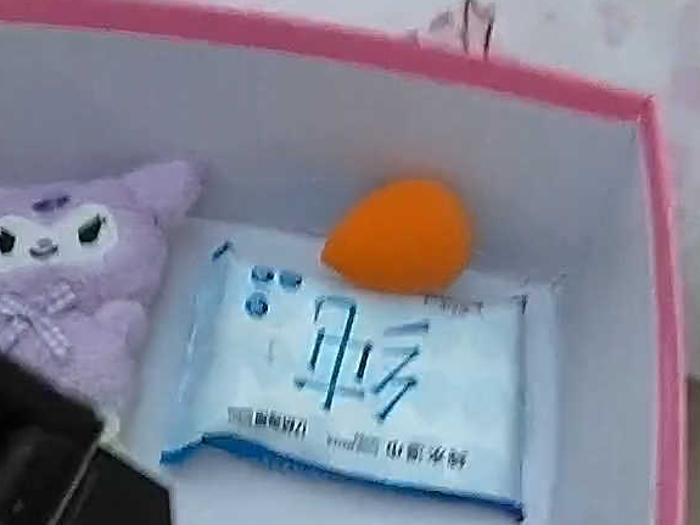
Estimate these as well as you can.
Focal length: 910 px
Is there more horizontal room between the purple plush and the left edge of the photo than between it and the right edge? no
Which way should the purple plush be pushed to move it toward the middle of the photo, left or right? right
